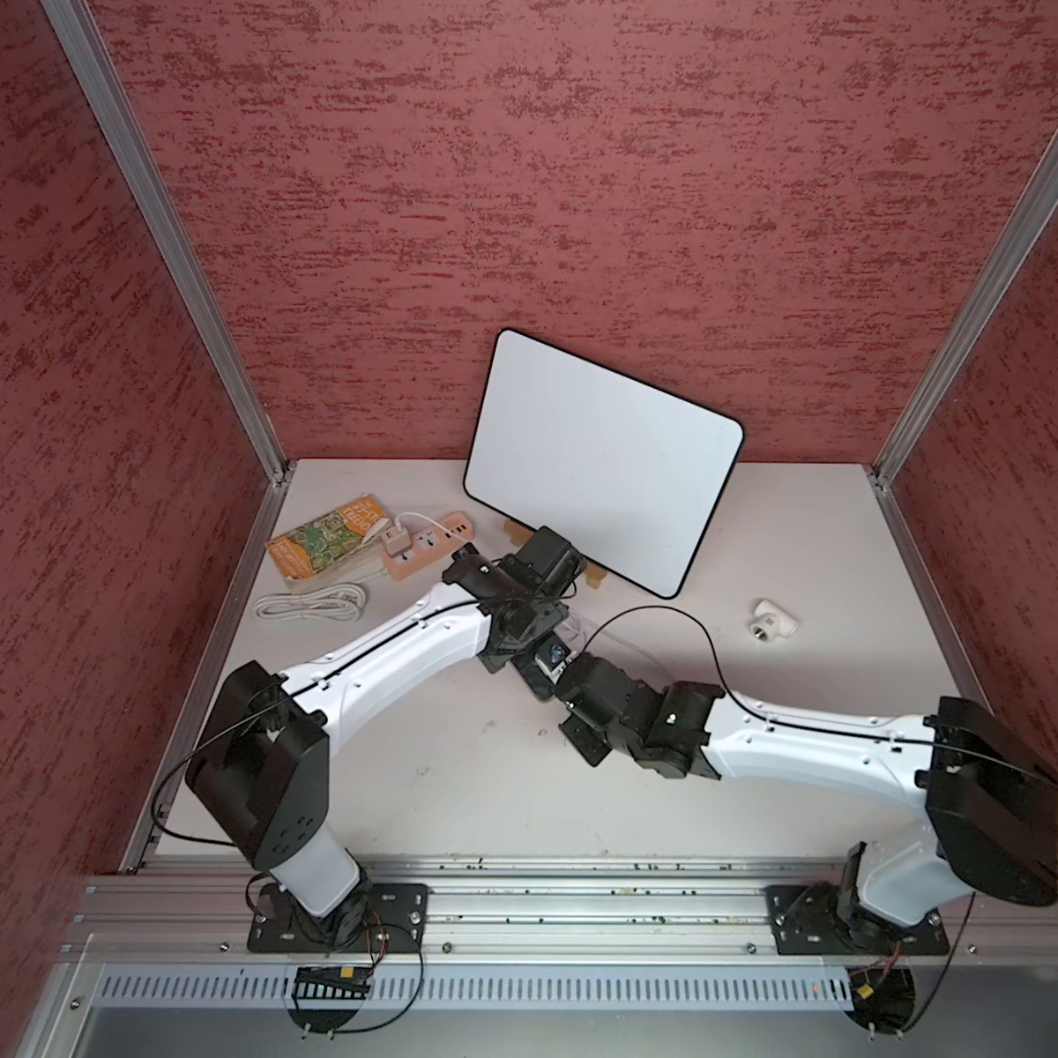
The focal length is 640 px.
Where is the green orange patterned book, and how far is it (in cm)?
(346, 544), 107.6 cm
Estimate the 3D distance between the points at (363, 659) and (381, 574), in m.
0.572
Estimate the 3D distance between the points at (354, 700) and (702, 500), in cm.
57.9
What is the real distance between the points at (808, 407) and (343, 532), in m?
0.862
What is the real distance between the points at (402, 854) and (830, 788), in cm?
53.9
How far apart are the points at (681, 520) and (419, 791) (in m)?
0.520
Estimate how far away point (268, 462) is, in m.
1.232
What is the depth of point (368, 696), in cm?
48.3
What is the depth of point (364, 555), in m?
1.055
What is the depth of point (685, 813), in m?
0.821
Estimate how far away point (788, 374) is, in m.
1.107
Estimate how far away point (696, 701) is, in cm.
59.9
